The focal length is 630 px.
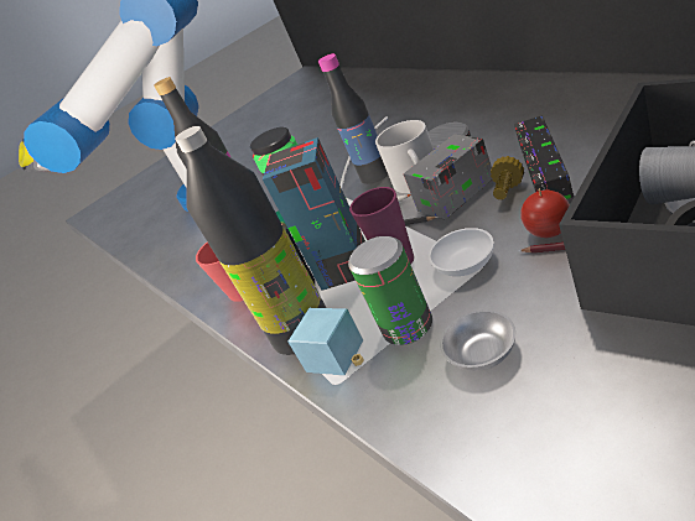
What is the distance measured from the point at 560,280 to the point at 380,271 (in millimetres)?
223

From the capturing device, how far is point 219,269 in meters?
0.925

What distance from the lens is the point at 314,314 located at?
0.778m

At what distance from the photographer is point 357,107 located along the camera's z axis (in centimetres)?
103.6

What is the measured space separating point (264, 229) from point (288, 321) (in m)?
0.129

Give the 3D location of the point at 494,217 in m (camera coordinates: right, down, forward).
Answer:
(0.211, -0.062, 0.892)

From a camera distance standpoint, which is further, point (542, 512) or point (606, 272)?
point (606, 272)

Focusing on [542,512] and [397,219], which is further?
[397,219]

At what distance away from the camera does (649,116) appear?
80.5 cm

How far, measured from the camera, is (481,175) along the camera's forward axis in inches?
37.52

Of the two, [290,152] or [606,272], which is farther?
[290,152]

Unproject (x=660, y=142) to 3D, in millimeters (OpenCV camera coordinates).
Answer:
(420, -158, 821)

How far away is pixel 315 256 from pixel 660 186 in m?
0.445

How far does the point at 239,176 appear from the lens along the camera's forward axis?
70.9cm

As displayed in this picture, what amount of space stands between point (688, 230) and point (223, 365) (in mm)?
1522

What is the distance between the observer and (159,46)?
1.110 meters

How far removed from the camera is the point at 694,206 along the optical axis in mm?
653
